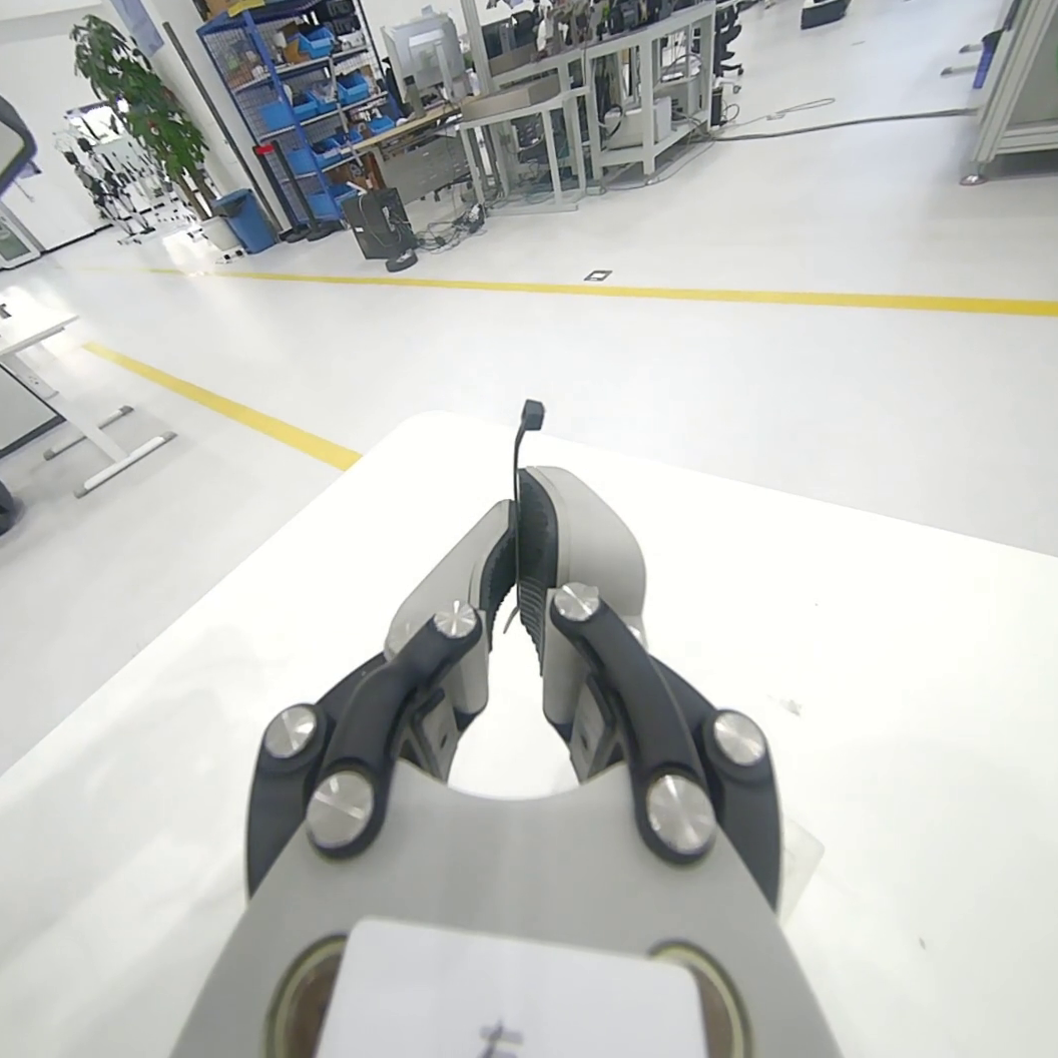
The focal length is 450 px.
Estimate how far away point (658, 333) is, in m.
1.881
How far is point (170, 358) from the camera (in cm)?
313.8
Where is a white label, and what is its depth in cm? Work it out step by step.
Pixel: (412, 990)
Edge pixels: (335, 988), (695, 988)
Size in pixels = 695 − 335 = 360 px
Physical size ≈ 3.6 cm
Depth = focal length × physical size / size in pixels = 450 × 3.6 / 360 = 4.5 cm
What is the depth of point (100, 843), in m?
0.325
